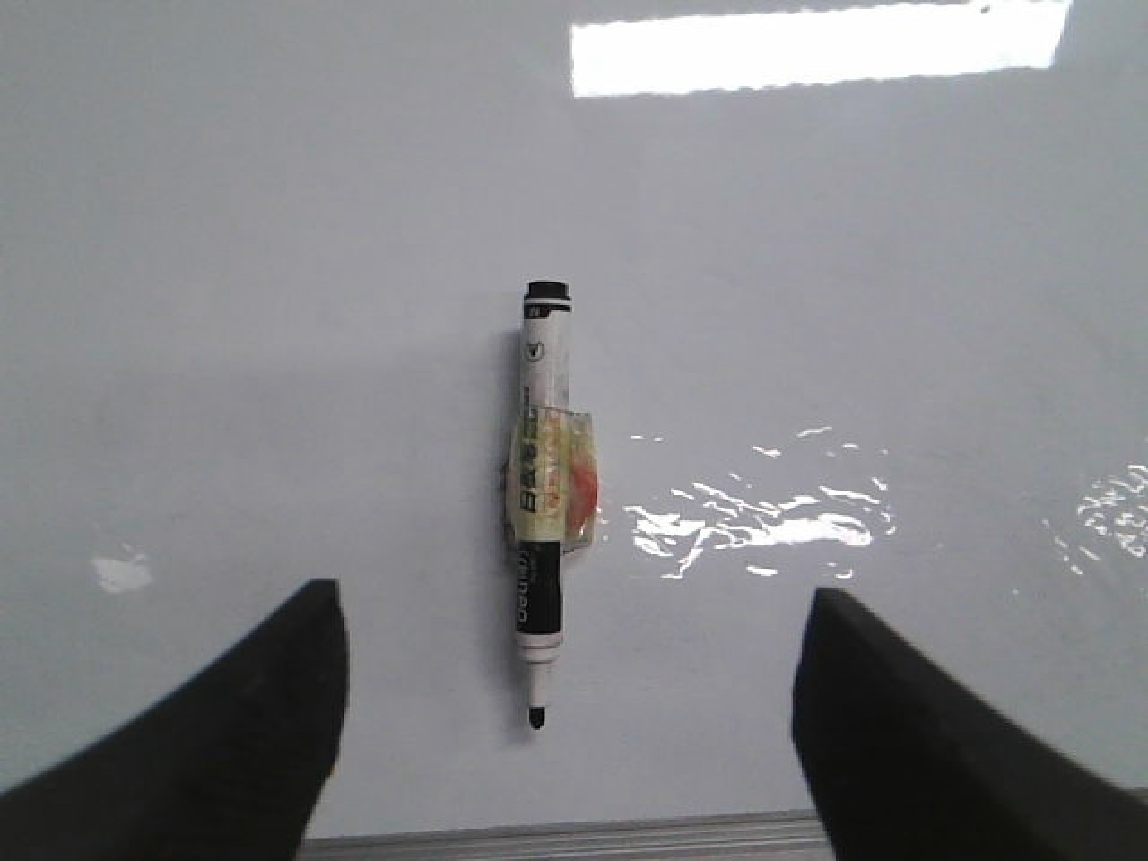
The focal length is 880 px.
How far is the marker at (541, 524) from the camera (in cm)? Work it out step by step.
Physical size ≈ 13.7 cm
Endpoints: (538, 729), (546, 282)
Size in pixels = √((546 - 538)² + (729 - 282)²) = 447 px
Depth = focal length × physical size / size in pixels = 880 × 13.7 / 447 = 27.0 cm
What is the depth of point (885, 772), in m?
0.09
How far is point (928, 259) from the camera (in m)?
0.31
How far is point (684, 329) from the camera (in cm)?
30.0
